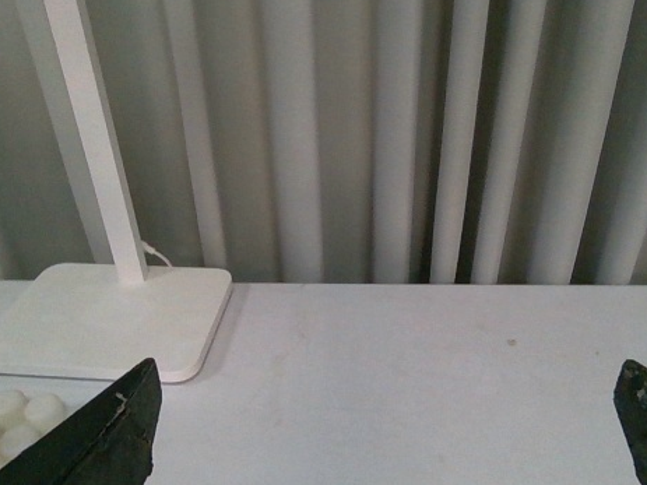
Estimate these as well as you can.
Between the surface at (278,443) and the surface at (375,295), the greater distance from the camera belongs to the surface at (375,295).
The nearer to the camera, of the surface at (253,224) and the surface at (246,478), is the surface at (246,478).
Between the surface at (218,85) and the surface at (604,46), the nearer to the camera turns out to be the surface at (604,46).
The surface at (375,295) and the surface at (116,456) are 51.9 centimetres apart.
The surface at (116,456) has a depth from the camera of 8.2 centimetres.
